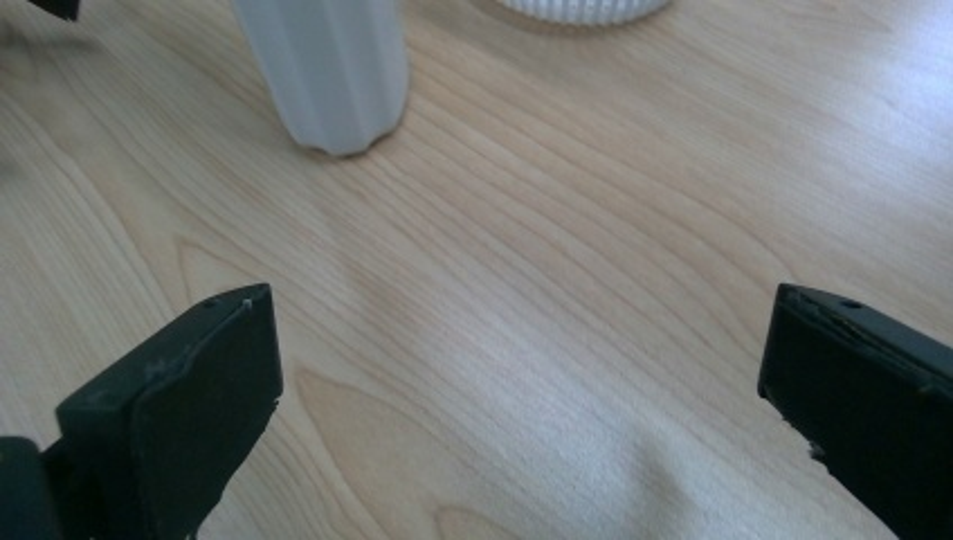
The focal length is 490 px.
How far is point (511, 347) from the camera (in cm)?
14.6
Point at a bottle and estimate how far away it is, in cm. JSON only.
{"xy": [329, 50], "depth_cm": 15.7}
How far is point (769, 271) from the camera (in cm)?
15.6
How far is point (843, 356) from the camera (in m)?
0.07
